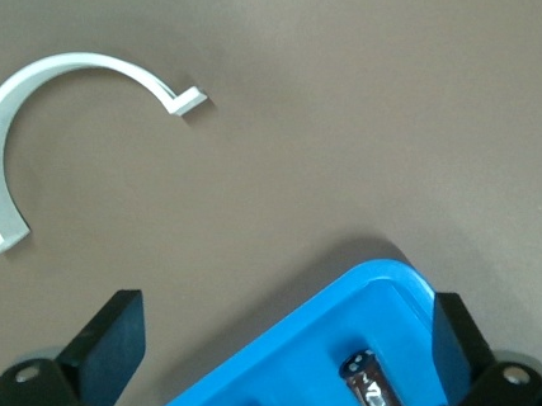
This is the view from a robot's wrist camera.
Query: Where in the image do you see a capacitor, and how far from the camera (in millimetres)?
Result: (376,399), 349 mm
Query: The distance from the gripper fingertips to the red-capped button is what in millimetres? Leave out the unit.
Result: not in the image
